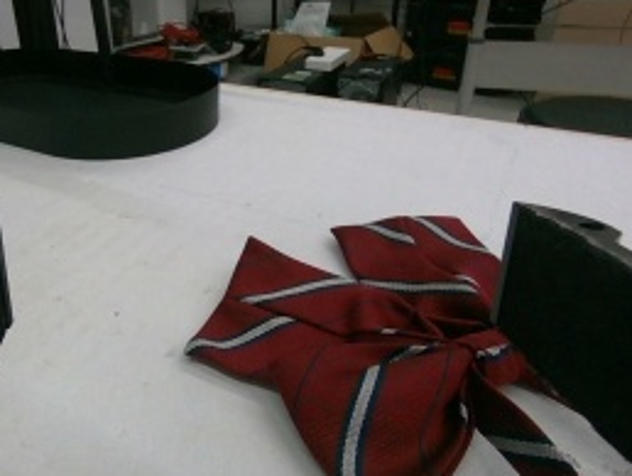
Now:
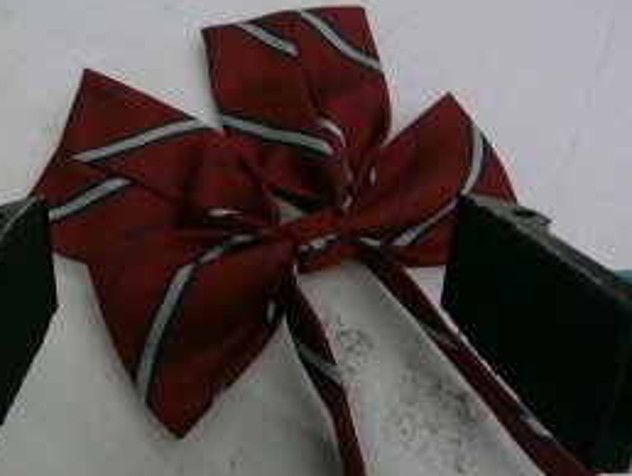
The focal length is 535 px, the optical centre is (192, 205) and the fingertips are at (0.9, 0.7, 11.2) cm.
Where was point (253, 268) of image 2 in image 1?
[438, 368]
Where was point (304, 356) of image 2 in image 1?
[511, 452]
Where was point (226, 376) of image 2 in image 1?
[435, 474]
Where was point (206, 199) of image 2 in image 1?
[374, 324]
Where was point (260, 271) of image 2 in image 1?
[446, 370]
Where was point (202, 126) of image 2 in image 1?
[351, 282]
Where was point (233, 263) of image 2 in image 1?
[419, 364]
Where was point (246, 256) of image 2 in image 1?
[428, 359]
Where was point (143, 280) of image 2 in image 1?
[331, 382]
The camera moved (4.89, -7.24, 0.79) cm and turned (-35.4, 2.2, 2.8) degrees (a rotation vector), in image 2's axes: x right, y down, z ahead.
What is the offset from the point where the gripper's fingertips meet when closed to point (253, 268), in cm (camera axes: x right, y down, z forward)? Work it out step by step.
In image 1: (438, 368)
Lens distortion: small
Corrected for the turn = (438, 368) rotated by (35.4, -2.2, -2.8) degrees = (416, 15)
Shift in y = 15 − 268 = -253 px
Pixels from centre = 15 − 205 = -190 px
Depth = (focal length × move down − pixels from centre × move ahead) / shift = (535 × (-7.24) − (-190) × 0.79) / (-253) = (-3873.4 − (-150.1)) / (-253) = -3723.3 / (-253) = 14.7 cm
Right of the camera = (x − centre x) × depth / focal length = (253 − 192) × 14.7 / 535 = 1.7 cm
Down from the camera = (y − centre y) × depth / focal length = (268 − 205) × 14.7 / 535 = 1.7 cm
Offset = (right, down, depth) − fingertips = (1.7, 1.7, 14.7) − (0.9, 0.7, 11.2) = (0.8, 1.0, 3.5) cm
Between the fingers? no
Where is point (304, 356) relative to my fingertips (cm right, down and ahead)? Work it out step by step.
In image 1: (511, 452)
Lens distortion: small
Corrected for the turn = (511, 452) rotated by (35.4, -2.2, -2.8) degrees = (466, 90)
Shift in y = 90 − 356 = -266 px
Pixels from centre = 90 − 205 = -115 px
Depth = (focal length × move down − pixels from centre × move ahead) / shift = (535 × (-7.24) − (-115) × 0.79) / (-266) = (-3873.4 − (-90.85)) / (-266) = -3782.55 / (-266) = 14.2 cm
Right of the camera = (x − centre x) × depth / focal length = (304 − 192) × 14.2 / 535 = 3.0 cm
Down from the camera = (y − centre y) × depth / focal length = (356 − 205) × 14.2 / 535 = 4.0 cm
Offset = (right, down, depth) − fingertips = (3.0, 4.0, 14.2) − (0.9, 0.7, 11.2) = (2.1, 3.3, 3.0) cm
Between the fingers? no
